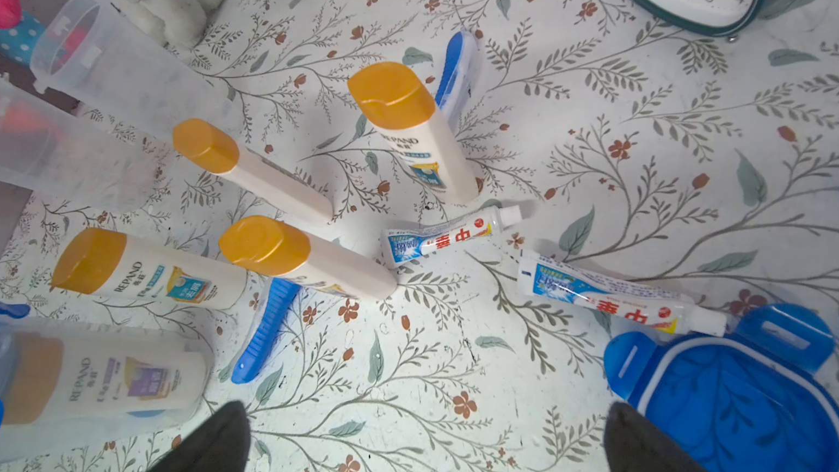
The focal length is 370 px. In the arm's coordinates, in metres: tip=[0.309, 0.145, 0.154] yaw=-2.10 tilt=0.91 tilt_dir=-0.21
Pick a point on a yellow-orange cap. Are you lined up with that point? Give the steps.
Yellow-orange cap: pixel (390, 93)
Where the gripper would land if it went straight down: (519, 400)
Gap right in the image ≈ -0.028 m
Gap up in the image ≈ 0.123 m
Image right, in the arm's axes = (cos(yaw), sin(yaw)) = (cos(-2.10), sin(-2.10)) = (-0.505, -0.863)
Image up, in the arm's axes = (-sin(yaw), cos(yaw)) = (0.863, -0.505)
Move = gap right · image right + gap up · image up = -0.028 · (-0.505, -0.863) + 0.123 · (0.863, -0.505) = (0.120, -0.038) m
Target = tip + move = (0.309, 0.145) + (0.120, -0.038) = (0.429, 0.107) m
Length of the move = √(0.120² + (-0.038)²) = 0.126 m
Lined up (within 0.02 m)? 0.126 ≥ 0.02, so no
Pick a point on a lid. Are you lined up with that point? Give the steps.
Lid: pixel (89, 259)
Where the gripper would land if it went straight down: (519, 400)
Gap right in the image ≈ -0.233 m
Gap up in the image ≈ 0.070 m
Image right, in the arm's axes = (cos(yaw), sin(yaw)) = (cos(-2.10), sin(-2.10)) = (-0.505, -0.863)
Image up, in the arm's axes = (-sin(yaw), cos(yaw)) = (0.863, -0.505)
Move = gap right · image right + gap up · image up = -0.233 · (-0.505, -0.863) + 0.070 · (0.863, -0.505) = (0.178, 0.166) m
Target = tip + move = (0.309, 0.145) + (0.178, 0.166) = (0.487, 0.311) m
Length of the move = √(0.178² + 0.166²) = 0.243 m
Lined up (within 0.02 m)? 0.243 ≥ 0.02, so no
